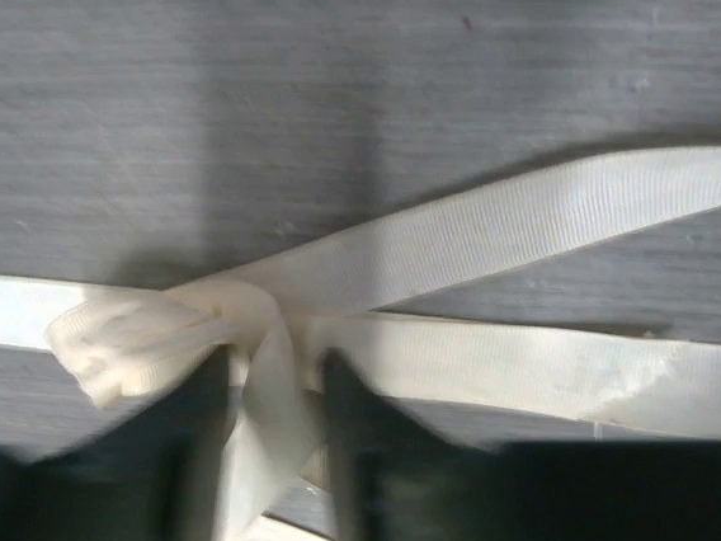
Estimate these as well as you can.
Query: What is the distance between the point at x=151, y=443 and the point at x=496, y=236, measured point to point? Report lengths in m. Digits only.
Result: 0.092
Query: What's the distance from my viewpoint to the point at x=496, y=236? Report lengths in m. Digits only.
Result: 0.136
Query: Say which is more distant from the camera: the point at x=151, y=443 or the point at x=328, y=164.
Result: point at x=328, y=164
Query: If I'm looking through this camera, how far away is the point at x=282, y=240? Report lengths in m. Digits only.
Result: 0.138
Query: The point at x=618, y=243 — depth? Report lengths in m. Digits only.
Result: 0.135
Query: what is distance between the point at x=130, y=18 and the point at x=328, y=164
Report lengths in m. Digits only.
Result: 0.055
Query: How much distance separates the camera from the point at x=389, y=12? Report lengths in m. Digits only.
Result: 0.118
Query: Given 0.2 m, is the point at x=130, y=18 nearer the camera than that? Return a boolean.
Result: True
